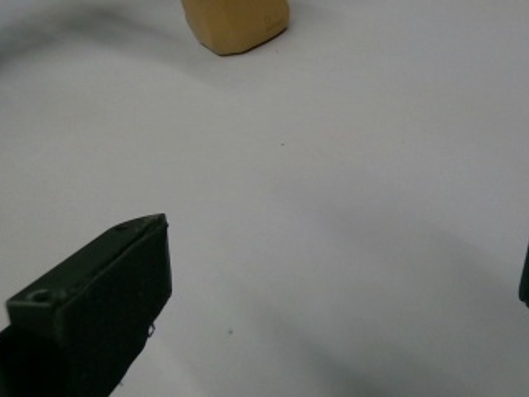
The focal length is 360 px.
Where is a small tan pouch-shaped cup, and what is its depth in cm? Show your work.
Position in the image: (235, 25)
Opposite edges: (190, 27), (285, 27)
Apparent size = 285 - 190 = 95 px
Real size ≈ 7.6 cm
Distance = focal length · real size / apparent size = 360 · 7.6 / 95 = 28.8 cm
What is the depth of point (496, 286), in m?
0.14
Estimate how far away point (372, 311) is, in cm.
14.4
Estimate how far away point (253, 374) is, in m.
0.14
